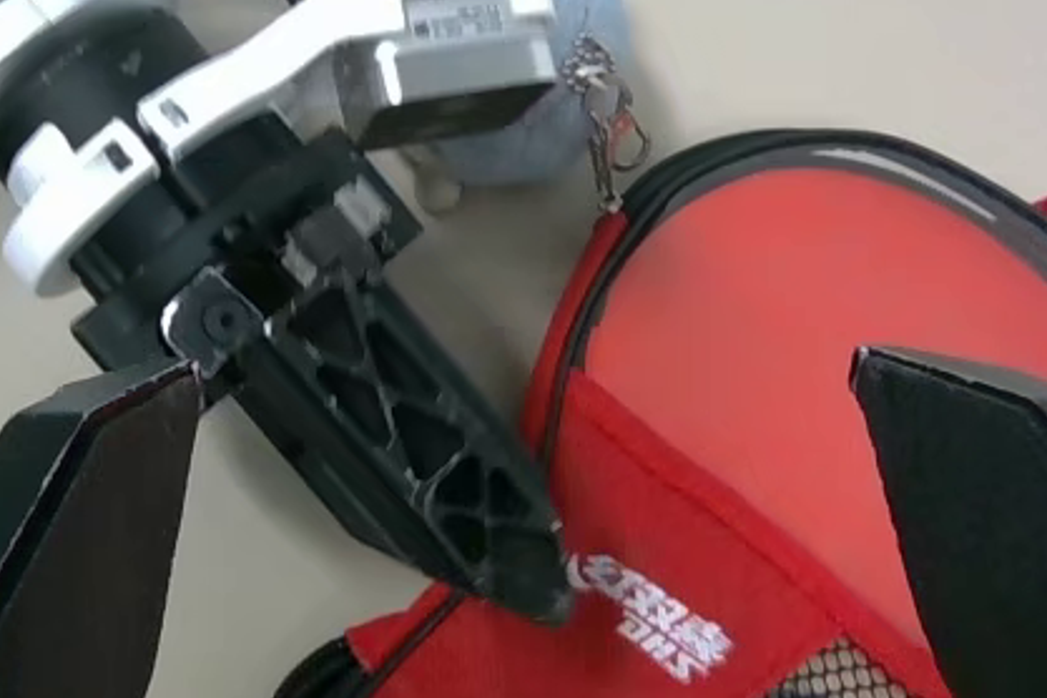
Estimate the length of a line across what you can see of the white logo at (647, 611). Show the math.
Real span ≈ 1.3 cm
Edge pixels: (628, 640), (663, 588)
Span in pixels = sqrt((663 - 628)^2 + (640 - 588)^2) = 63 px
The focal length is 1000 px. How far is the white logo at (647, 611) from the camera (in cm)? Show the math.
Depth = focal length * real span / span in pixels = 1000 * 1.3 / 63 = 20.6 cm
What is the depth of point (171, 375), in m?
0.098
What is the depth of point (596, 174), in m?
0.286
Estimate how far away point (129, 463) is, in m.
0.082
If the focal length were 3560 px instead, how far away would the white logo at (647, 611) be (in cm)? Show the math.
Depth = focal length * real span / span in pixels = 3560 * 1.3 / 63 = 73.5 cm
